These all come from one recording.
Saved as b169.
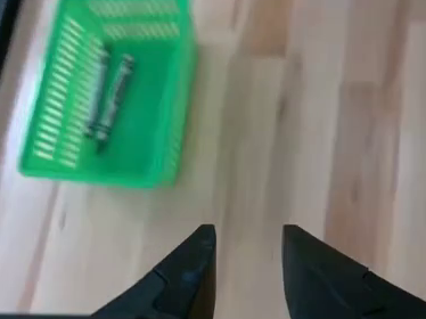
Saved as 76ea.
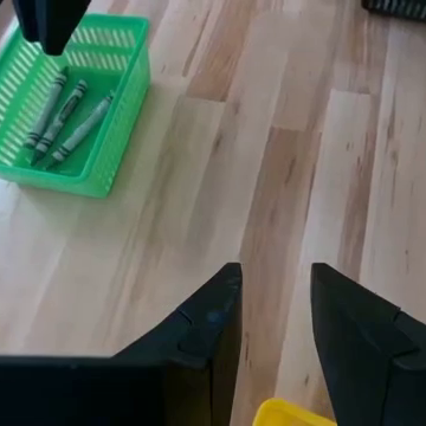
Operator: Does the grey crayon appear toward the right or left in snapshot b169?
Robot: left
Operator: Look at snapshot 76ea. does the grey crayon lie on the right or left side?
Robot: left
